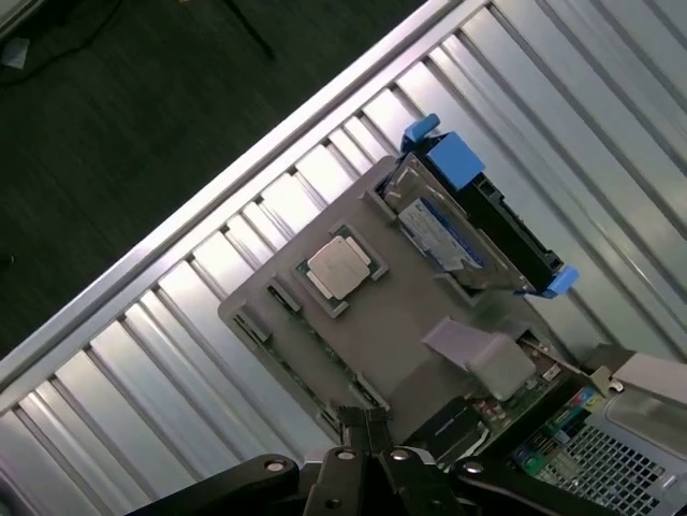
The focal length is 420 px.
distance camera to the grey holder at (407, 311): 369 millimetres
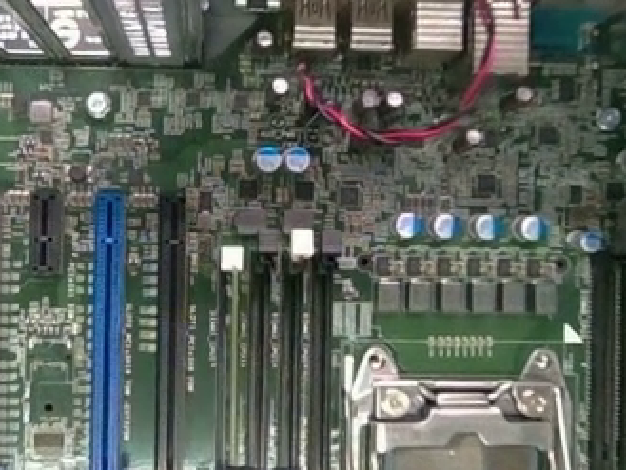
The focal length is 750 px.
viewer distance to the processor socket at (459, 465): 257 millimetres
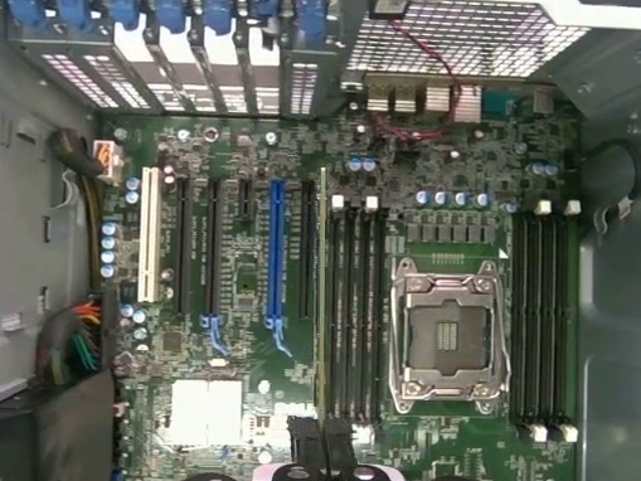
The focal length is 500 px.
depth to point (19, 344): 235 millimetres
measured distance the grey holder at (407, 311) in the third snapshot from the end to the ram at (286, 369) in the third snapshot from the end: 115 millimetres
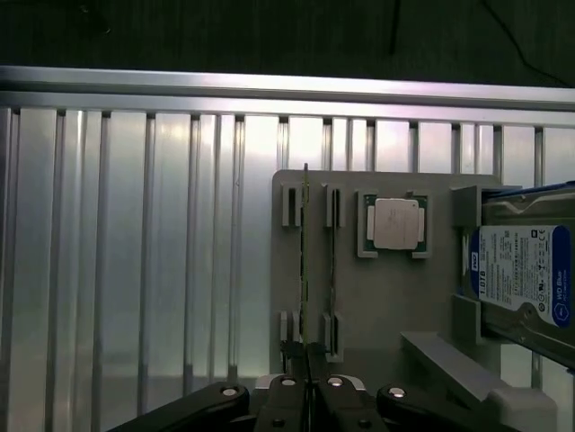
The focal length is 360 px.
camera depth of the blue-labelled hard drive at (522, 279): 232 millimetres
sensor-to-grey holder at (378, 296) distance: 308 millimetres
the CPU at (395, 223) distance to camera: 297 millimetres
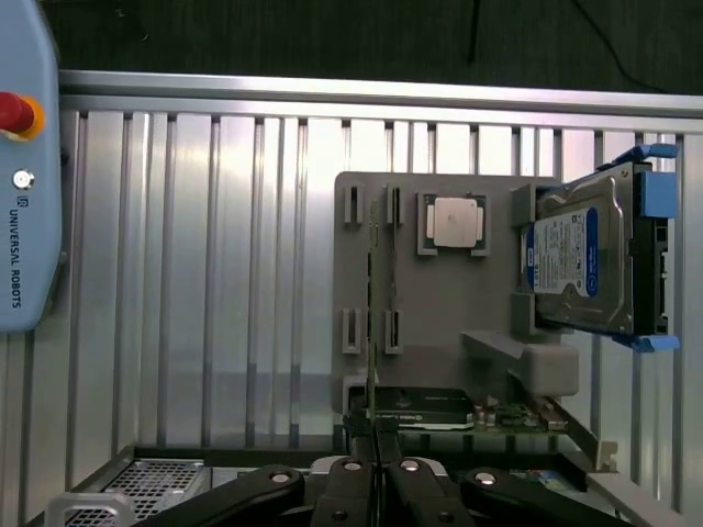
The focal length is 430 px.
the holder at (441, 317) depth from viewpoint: 387 millimetres
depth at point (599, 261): 272 millimetres
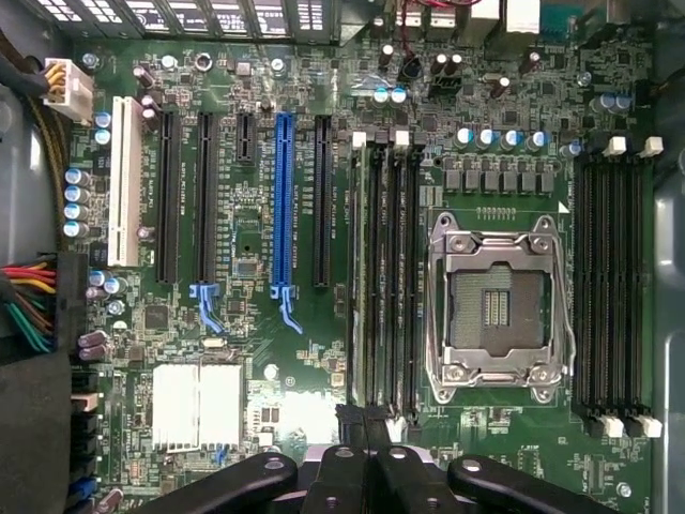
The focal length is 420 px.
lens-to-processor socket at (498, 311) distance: 230 millimetres
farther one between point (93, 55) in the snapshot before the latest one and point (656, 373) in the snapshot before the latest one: Point (93, 55) in the snapshot before the latest one
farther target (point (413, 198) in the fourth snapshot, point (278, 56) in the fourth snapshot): Point (278, 56) in the fourth snapshot
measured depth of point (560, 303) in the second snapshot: 264 millimetres
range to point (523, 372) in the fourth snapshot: 323 millimetres
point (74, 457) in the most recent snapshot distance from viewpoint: 217 millimetres
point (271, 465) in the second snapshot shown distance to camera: 248 millimetres
